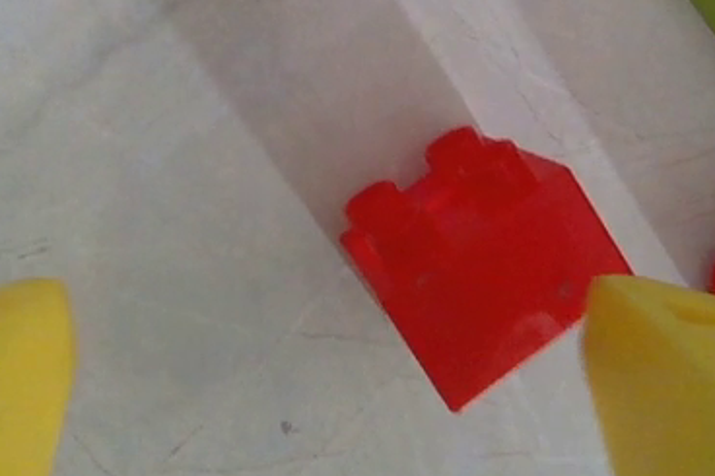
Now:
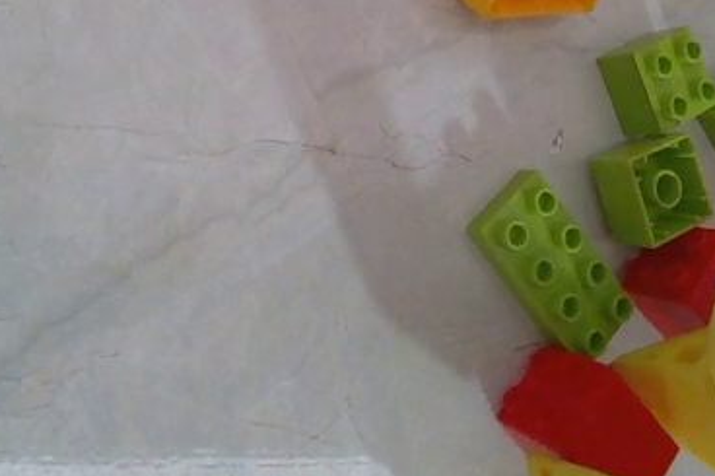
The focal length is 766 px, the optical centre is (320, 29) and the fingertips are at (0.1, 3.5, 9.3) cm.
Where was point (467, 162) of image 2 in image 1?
out of view
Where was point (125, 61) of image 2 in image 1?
out of view
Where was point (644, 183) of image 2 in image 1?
out of view
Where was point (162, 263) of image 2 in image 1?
[95, 90]
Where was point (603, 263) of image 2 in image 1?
out of view
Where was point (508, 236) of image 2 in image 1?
out of view
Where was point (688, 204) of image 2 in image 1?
out of view
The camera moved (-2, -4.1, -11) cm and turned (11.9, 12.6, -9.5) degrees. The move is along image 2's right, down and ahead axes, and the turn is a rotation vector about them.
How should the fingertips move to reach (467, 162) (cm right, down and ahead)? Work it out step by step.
Match in image 1: out of view, so can't triangulate
Estimated depth ≈ 26.1 cm
Right of the camera = (x - centre x) * depth / focal length = (467 - 320) * 26.1 / 766 = 5.0 cm
Down from the camera = (y - centre y) * depth / focal length = (162 - 29) * 26.1 / 766 = 4.5 cm
From the fingertips = (right, down, depth) - fingertips = (5.0, 4.5, 26.1) - (0.1, 3.5, 9.3) = (4.9, 1.0, 16.8) cm
Is that point where the fingertips would close? no
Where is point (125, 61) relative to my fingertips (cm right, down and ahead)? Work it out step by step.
Match in image 1: out of view, so can't triangulate
Estimated depth ≈ 22.2 cm
Right of the camera = (x - centre x) * depth / focal length = (125 - 320) * 22.2 / 766 = -5.7 cm
Down from the camera = (y - centre y) * depth / focal length = (61 - 29) * 22.2 / 766 = 0.9 cm
From the fingertips = (right, down, depth) - fingertips = (-5.7, 0.9, 22.2) - (0.1, 3.5, 9.3) = (-5.8, -2.6, 12.9) cm
Is that point where the fingertips would close? no
